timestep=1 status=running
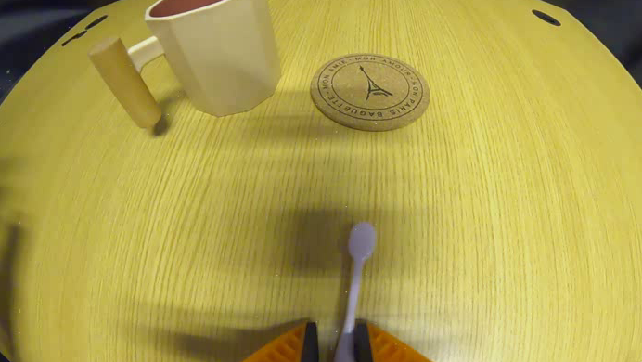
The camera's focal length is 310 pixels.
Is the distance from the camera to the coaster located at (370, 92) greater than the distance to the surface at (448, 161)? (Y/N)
Y

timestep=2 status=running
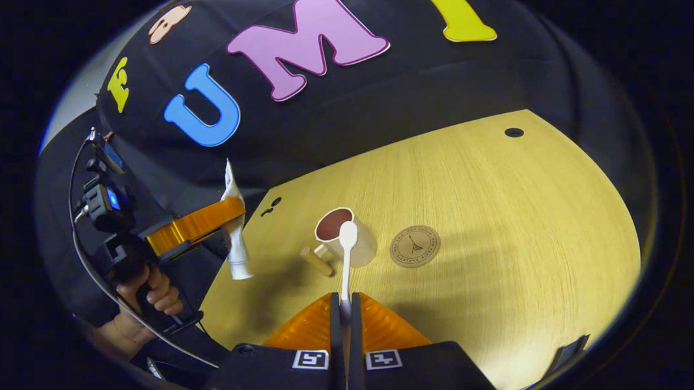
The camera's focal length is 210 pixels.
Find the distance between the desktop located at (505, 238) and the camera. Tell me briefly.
Depth: 25.4 centimetres.

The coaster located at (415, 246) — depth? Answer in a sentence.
It's about 34.9 centimetres away.

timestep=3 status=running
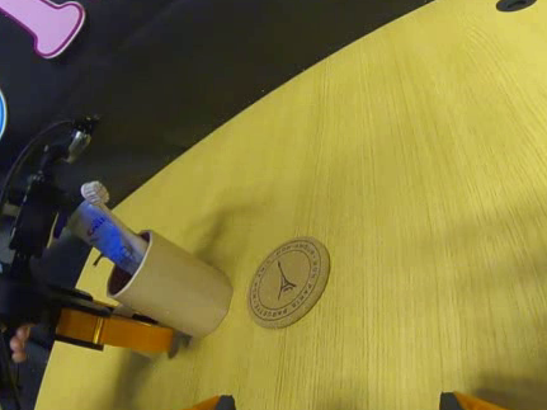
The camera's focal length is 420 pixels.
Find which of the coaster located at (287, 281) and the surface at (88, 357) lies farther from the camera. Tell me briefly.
The surface at (88, 357), I'd say.

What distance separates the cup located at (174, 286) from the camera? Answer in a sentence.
I'd say 35.2 centimetres.

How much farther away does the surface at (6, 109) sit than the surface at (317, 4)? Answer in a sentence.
It's 10.5 centimetres deeper.

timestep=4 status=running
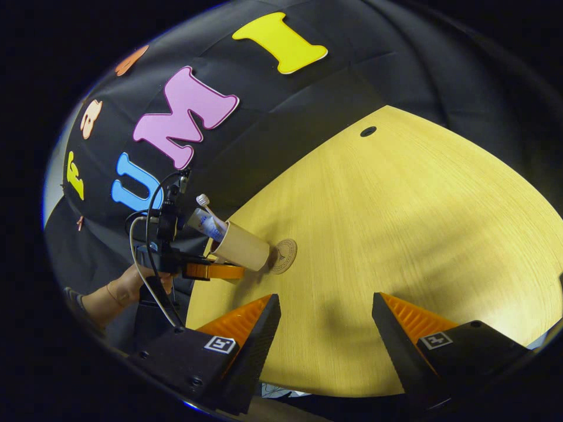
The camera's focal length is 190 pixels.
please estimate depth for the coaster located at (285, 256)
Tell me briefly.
Roughly 38.4 centimetres from the viewpoint.

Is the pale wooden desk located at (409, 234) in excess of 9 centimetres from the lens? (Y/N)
Y

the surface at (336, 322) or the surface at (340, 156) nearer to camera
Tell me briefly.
Looks like the surface at (336, 322).

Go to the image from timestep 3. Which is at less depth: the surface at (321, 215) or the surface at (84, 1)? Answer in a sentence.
That would be the surface at (321, 215).

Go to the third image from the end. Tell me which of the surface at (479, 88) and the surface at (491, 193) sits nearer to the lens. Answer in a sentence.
It looks like the surface at (491, 193) is nearer.

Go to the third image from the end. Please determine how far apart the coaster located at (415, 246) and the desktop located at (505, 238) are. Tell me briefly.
Estimated: 16.2 centimetres.

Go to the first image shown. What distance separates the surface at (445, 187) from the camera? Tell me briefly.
Looks like 18.7 centimetres.

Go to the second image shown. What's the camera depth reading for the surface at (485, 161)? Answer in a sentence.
Its depth is about 40.0 centimetres.

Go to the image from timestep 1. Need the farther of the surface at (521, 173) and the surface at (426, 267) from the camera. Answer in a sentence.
The surface at (521, 173) is the more distant one.

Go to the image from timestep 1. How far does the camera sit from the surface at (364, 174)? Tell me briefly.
Approximately 19.7 centimetres.

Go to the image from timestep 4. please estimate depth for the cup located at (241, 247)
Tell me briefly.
33.9 centimetres, roughly.

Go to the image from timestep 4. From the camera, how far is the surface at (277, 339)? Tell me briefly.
Roughly 25.3 centimetres.

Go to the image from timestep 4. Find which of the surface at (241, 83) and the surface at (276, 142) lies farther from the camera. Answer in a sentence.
The surface at (276, 142) sits farther back.

